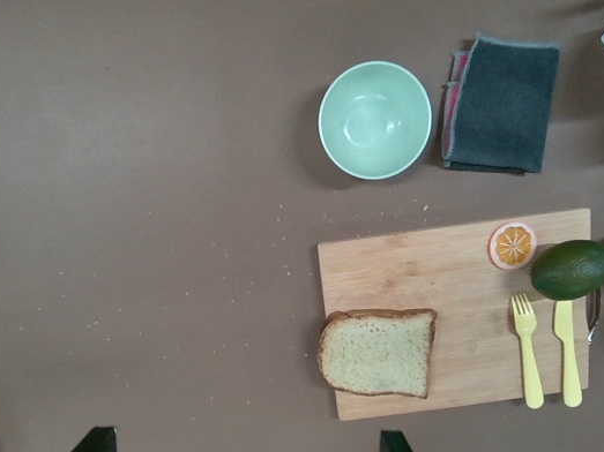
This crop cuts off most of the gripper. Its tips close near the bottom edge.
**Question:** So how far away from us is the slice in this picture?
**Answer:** I'd estimate 55.3 cm.

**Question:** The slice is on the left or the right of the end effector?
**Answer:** That's right.

